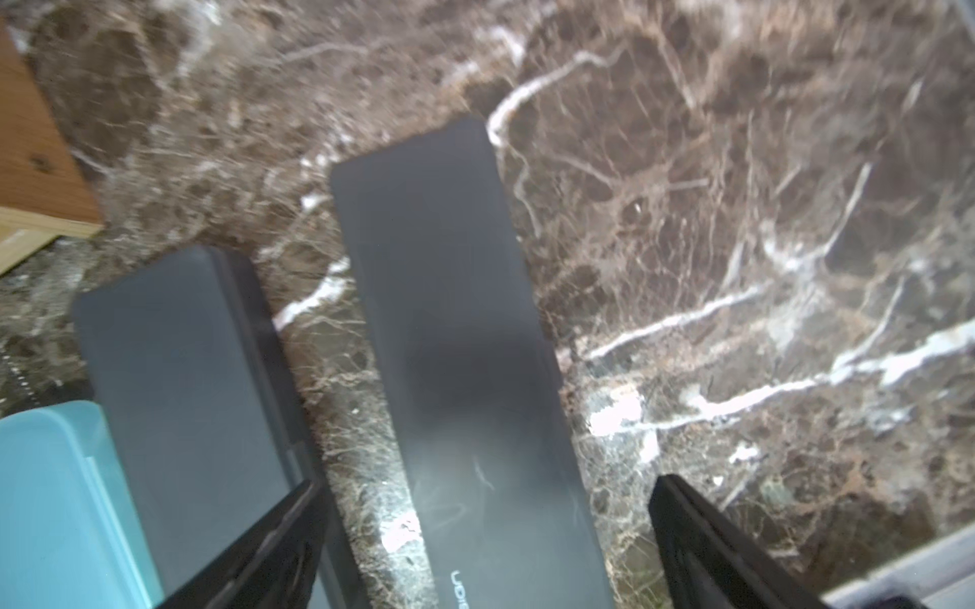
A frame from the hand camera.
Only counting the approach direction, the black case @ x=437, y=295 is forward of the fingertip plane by 6.7 cm.
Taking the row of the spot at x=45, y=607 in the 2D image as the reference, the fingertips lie above it.
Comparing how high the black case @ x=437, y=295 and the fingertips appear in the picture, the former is higher.
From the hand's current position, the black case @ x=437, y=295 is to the left.
